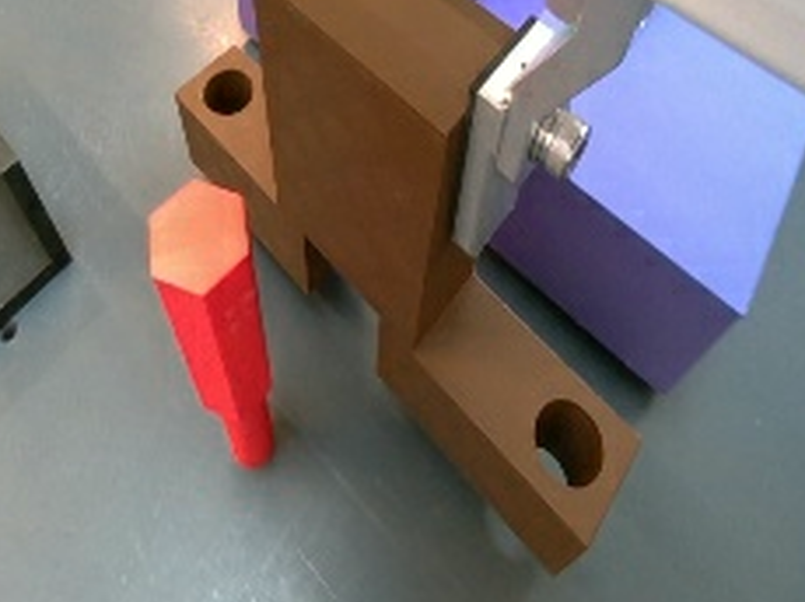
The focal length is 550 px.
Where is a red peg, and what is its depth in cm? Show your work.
Position in the image: (222, 320)
Edge pixels: (173, 331), (259, 318)
Span in pixels = sqrt((259 - 173)**2 + (331 - 318)**2) = 87 px
Real span ~ 2.0 cm
Distance = focal length * real span / span in pixels = 550 * 2.0 / 87 = 12.6 cm
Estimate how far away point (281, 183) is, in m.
0.18
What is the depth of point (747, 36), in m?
0.06
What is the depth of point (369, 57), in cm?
11.8
